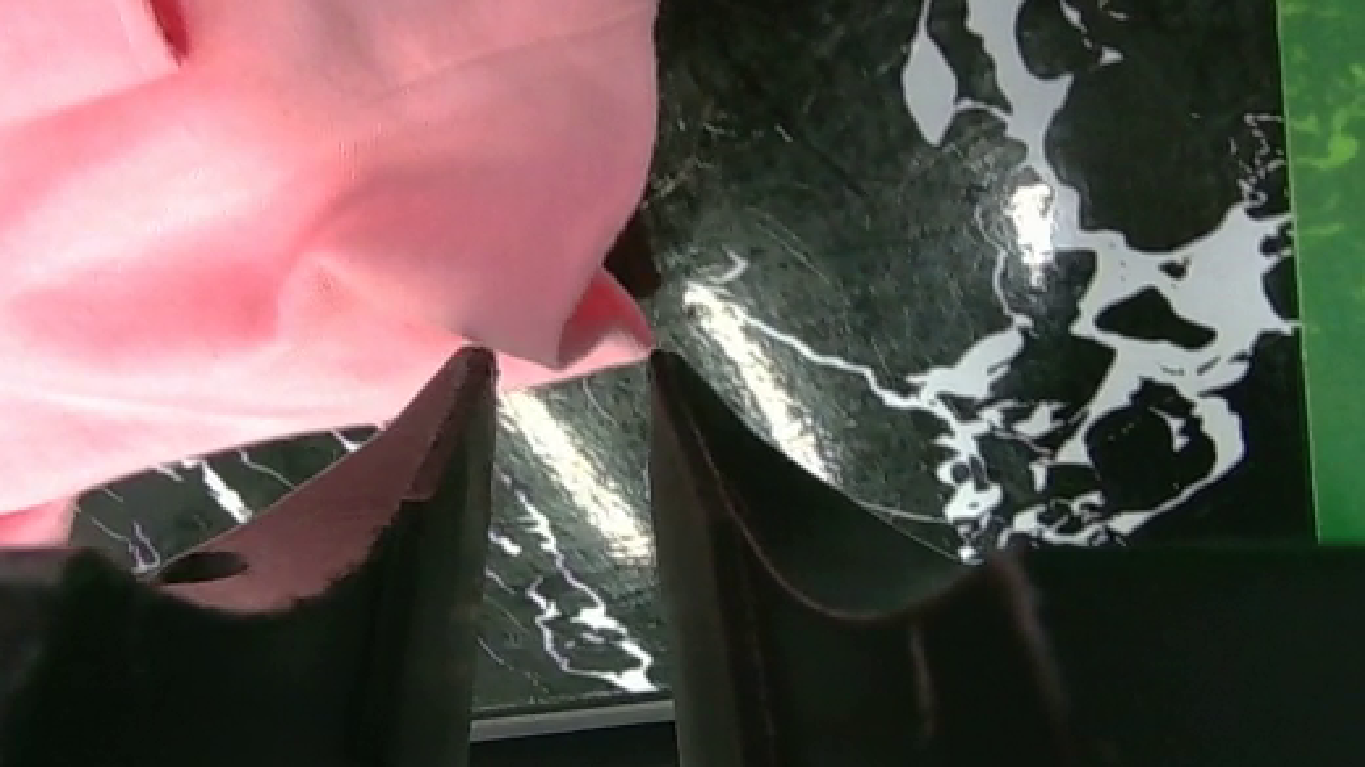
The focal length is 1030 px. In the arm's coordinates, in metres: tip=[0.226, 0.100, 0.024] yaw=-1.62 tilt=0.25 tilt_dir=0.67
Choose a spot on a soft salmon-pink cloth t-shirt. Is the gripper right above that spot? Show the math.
Soft salmon-pink cloth t-shirt: pixel (190, 72)
Going straight down, the gripper lands at: (566, 371)
Offset right in the image ≈ -0.044 m
Offset up in the image ≈ 0.047 m
Image right, in the arm's axes = (cos(yaw), sin(yaw)) = (cos(-1.62), sin(-1.62)) = (-0.049, -0.999)
Image up, in the arm's axes = (-sin(yaw), cos(yaw)) = (0.999, -0.049)
Move = offset right × image right + offset up × image up = -0.044 × (-0.049, -0.999) + 0.047 × (0.999, -0.049) = (0.049, 0.042) m
Target = tip + move = (0.226, 0.100) + (0.049, 0.042) = (0.275, 0.142) m
Distance to move = √(0.049² + 0.042²) = 0.065 m
Lined up (within 0.02 m)? 0.065 ≥ 0.02, so no
